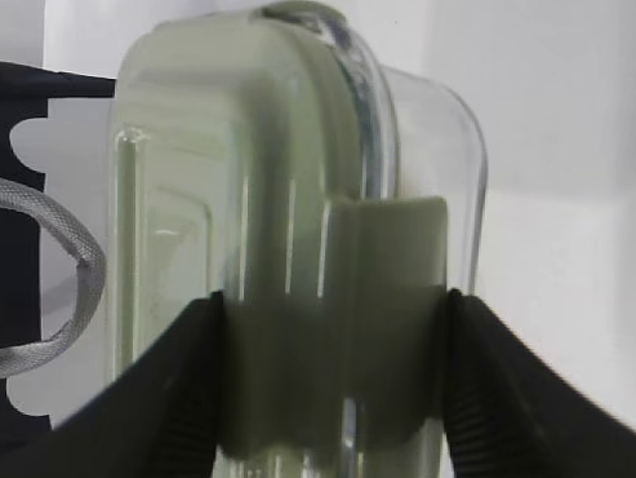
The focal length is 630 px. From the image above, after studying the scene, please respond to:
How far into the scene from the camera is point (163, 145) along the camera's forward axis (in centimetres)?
12.7

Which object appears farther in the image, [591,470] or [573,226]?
[573,226]

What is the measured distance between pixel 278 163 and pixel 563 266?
19.1cm

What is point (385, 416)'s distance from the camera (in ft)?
0.329

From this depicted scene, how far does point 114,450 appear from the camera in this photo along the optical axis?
0.239 feet

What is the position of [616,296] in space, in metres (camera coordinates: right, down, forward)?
(0.113, 0.022, 0.240)

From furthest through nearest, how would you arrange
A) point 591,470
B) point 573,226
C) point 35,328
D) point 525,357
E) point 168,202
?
point 35,328 > point 573,226 > point 168,202 > point 525,357 > point 591,470

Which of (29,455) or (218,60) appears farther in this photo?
(218,60)

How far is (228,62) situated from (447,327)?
2.33 inches

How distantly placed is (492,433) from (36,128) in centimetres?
35.7

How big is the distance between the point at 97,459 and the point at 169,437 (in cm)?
1.2

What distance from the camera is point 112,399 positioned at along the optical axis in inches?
3.31

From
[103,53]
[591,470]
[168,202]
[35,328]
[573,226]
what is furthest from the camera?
[103,53]

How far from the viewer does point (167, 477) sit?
0.080 meters

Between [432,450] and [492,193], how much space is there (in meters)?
0.191

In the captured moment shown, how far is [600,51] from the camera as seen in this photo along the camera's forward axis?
239 millimetres

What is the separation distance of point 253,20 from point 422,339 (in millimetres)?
61

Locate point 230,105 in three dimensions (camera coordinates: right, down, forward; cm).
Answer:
(-1.4, -2.2, 10.4)

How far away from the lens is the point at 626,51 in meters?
0.232

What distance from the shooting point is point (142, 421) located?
3.10 inches

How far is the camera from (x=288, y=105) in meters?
0.097

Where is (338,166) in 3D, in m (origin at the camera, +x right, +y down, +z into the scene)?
(0.003, -0.011, 0.093)

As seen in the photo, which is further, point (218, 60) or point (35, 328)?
point (35, 328)
